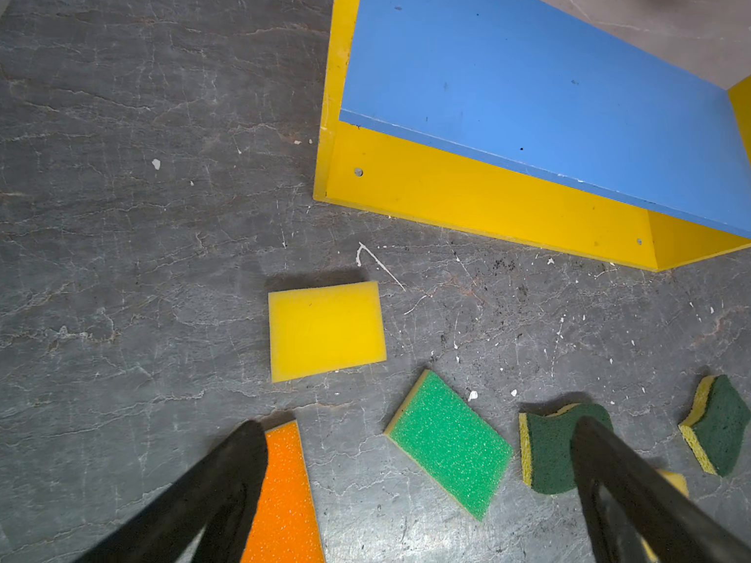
- From the camera's view, would pushing the orange sponge at (285, 533) on its left side make it slide toward the bright green sponge at (436, 429)?
[A] no
[B] yes
- [B]
- If the wrist rolled 180 degrees so the camera is upside down, would the orange sponge at (285, 533) show up to the left or right of the bright green sponge at (436, 429)?
[A] right
[B] left
- [A]
